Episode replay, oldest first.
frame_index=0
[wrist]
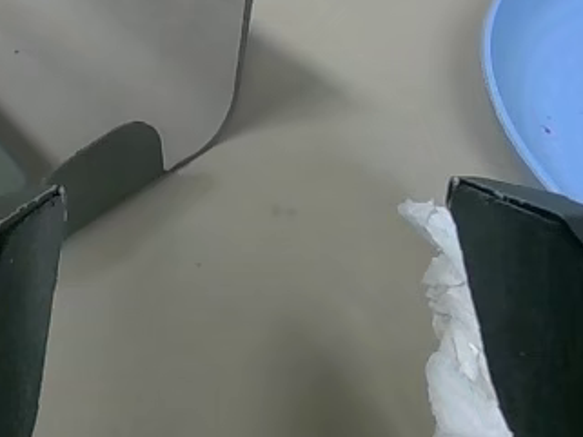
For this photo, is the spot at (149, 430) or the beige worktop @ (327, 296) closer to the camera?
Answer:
The spot at (149, 430)
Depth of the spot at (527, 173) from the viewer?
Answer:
0.214m
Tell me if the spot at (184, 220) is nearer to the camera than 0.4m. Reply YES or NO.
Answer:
YES
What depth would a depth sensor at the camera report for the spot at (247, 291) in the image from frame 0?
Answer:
0.184m
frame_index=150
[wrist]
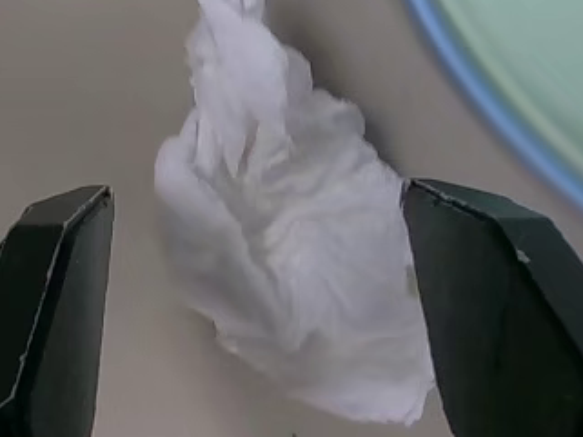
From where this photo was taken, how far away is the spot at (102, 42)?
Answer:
0.137m
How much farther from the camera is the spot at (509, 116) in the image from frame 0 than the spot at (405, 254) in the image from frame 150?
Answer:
0.091m
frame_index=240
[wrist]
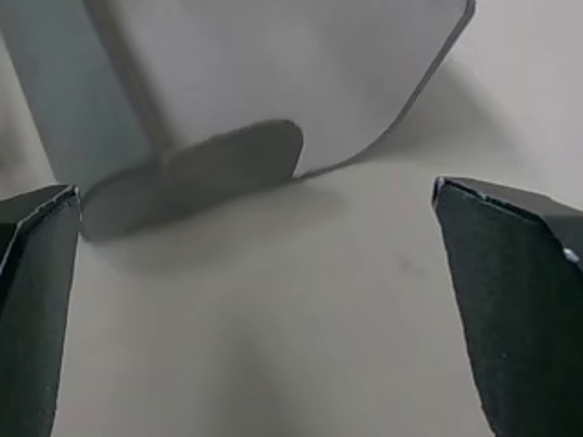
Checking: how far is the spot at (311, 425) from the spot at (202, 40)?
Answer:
0.108m
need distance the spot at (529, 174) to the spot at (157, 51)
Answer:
0.105m
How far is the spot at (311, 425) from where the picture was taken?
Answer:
0.151m
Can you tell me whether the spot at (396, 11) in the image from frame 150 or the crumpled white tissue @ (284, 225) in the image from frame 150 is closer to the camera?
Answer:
The crumpled white tissue @ (284, 225) in the image from frame 150
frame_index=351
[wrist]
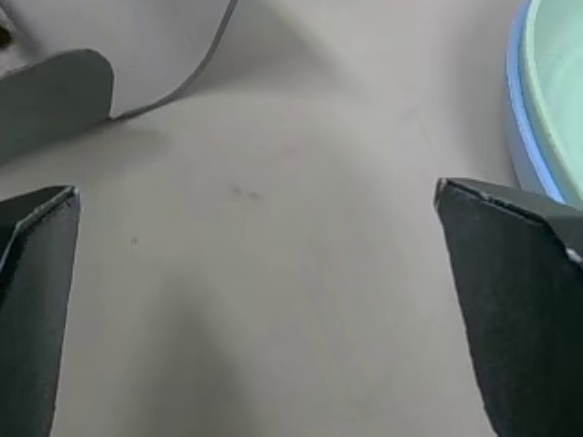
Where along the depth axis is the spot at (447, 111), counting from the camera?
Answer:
0.205m
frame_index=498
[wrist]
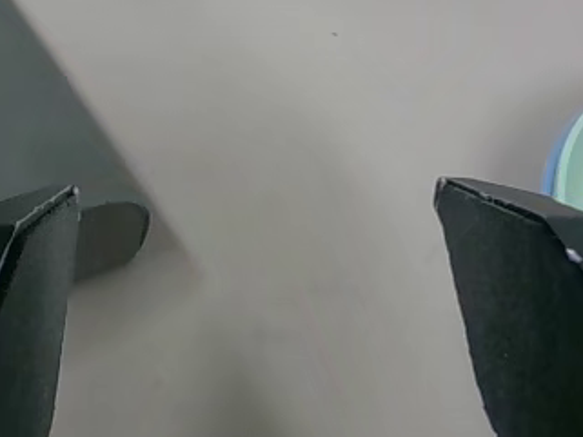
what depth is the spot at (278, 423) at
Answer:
0.156m
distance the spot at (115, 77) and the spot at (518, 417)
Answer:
0.151m
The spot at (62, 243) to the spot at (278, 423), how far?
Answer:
0.078m
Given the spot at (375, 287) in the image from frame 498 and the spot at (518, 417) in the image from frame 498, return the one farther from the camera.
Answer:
The spot at (375, 287) in the image from frame 498
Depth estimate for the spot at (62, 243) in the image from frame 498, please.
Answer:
0.094m
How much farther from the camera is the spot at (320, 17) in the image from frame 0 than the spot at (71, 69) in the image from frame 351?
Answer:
0.118m
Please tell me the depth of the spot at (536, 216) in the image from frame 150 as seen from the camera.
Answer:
0.085m
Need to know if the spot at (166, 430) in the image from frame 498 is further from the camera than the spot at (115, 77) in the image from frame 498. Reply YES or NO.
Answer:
NO
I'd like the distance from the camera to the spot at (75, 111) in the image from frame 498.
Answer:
0.162m
